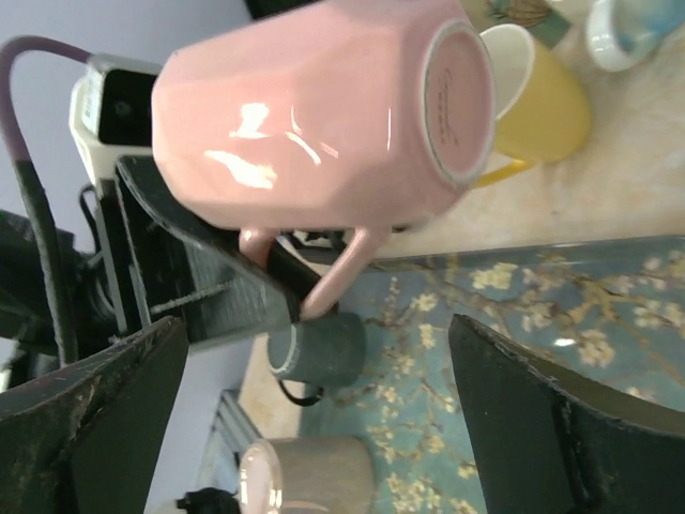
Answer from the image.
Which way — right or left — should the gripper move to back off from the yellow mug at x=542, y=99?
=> left
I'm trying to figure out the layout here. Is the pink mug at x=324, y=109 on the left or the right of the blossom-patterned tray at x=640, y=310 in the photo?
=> left
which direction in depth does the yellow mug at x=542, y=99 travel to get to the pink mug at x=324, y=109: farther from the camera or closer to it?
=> closer
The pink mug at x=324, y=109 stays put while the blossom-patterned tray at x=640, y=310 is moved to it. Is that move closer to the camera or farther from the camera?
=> closer
